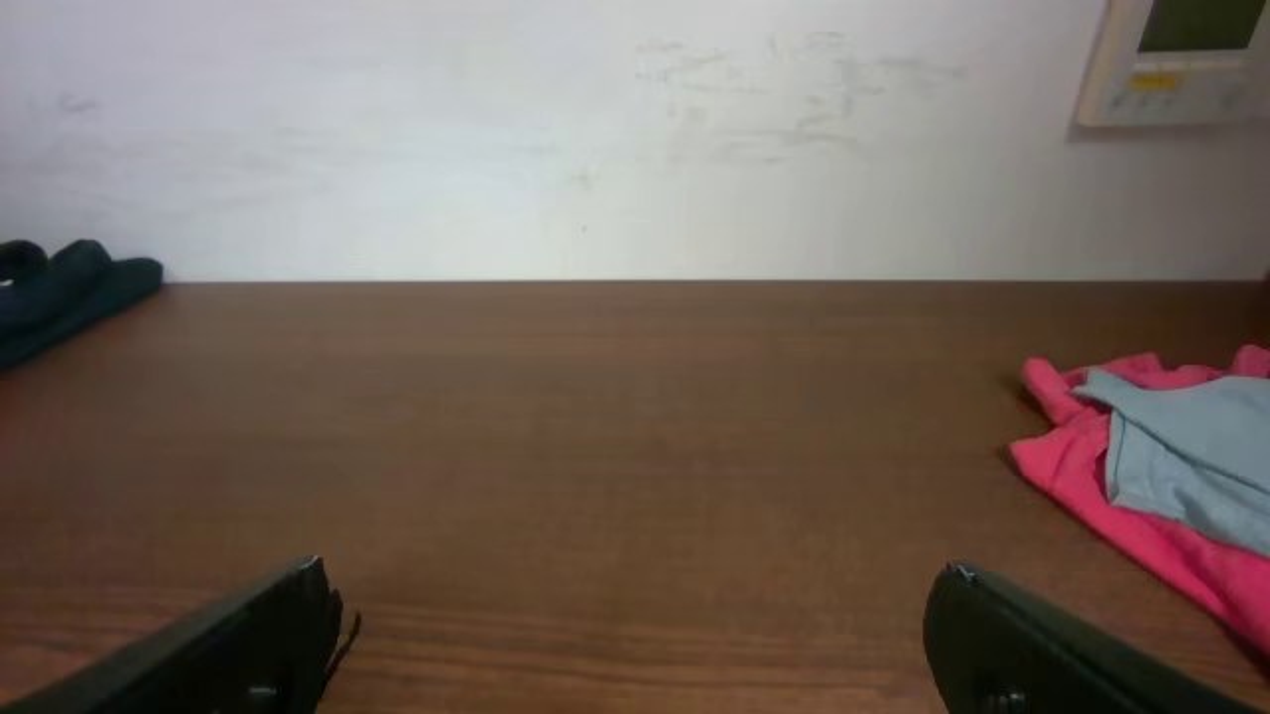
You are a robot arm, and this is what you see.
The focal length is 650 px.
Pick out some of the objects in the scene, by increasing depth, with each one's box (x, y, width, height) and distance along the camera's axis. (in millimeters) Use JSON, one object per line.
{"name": "light blue cloth", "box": [1076, 369, 194, 186], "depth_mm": 348}
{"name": "pink cloth", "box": [1012, 345, 258, 308], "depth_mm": 358}
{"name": "white thermostat", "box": [1078, 0, 192, 127], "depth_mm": 498}
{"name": "dark green cloth", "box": [0, 240, 163, 129], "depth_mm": 540}

